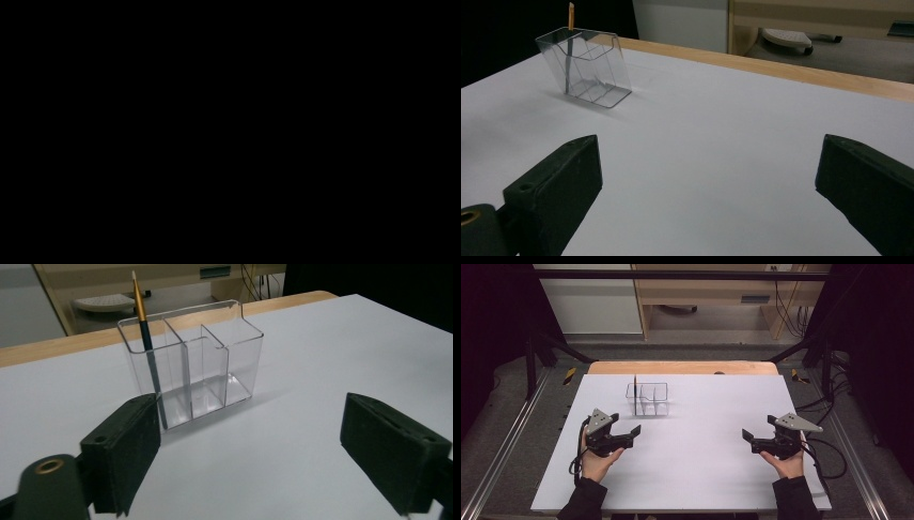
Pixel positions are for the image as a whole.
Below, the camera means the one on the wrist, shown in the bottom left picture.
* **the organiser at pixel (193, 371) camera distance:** 21 centimeters
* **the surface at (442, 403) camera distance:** 30 centimeters
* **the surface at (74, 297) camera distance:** 115 centimeters
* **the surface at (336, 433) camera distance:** 25 centimeters
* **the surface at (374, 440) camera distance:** 8 centimeters
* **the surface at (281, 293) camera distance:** 200 centimeters
